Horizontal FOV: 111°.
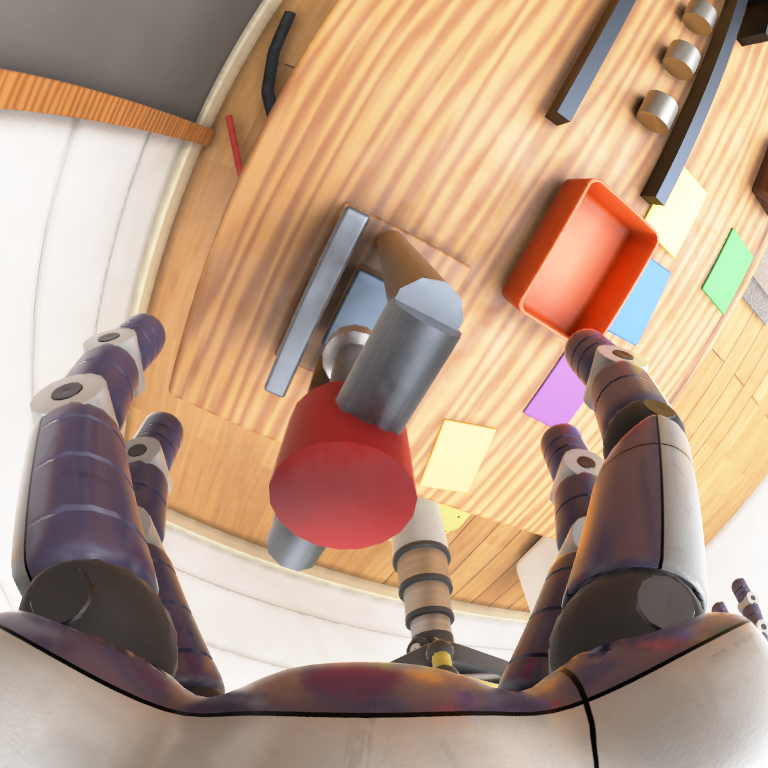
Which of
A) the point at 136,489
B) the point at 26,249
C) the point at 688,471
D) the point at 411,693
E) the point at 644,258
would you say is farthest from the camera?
the point at 26,249

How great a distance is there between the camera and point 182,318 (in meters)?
1.122

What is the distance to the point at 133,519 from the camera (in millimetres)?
69

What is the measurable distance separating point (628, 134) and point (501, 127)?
132mm

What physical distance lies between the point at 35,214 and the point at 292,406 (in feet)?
1.951

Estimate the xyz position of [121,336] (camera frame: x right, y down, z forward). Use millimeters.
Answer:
(-112, -20, 143)

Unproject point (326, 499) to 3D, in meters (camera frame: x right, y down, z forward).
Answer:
(-0.018, 0.037, 0.122)

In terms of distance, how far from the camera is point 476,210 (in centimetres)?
30.8

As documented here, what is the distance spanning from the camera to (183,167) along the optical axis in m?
0.859

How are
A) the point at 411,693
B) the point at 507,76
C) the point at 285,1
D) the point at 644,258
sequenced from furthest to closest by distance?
the point at 285,1 → the point at 644,258 → the point at 507,76 → the point at 411,693

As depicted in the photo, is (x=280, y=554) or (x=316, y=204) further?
(x=316, y=204)

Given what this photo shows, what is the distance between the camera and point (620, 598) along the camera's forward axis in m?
0.050

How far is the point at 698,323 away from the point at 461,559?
156.3 cm

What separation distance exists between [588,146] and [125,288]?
1.126 m

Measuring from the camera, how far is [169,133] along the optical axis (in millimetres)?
666

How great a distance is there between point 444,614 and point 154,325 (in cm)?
97.3

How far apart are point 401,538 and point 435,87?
1.090m

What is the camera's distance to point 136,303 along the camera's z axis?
101.1cm

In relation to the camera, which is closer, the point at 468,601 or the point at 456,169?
the point at 456,169

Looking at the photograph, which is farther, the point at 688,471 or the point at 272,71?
the point at 272,71

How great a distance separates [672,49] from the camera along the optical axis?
8.16 inches

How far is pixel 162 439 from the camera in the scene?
184 millimetres

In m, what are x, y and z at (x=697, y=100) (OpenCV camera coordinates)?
(0.308, -0.279, 0.229)
